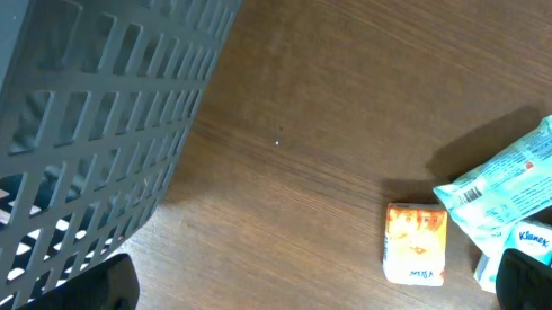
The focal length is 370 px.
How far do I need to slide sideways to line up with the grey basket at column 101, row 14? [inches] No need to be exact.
4 inches to the left
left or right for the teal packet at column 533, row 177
right
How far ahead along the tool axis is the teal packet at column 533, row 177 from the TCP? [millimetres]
202 millimetres
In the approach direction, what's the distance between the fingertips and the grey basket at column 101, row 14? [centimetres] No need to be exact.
10 centimetres
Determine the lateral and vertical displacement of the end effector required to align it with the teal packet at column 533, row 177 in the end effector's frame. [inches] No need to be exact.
7 inches to the right, 4 inches down
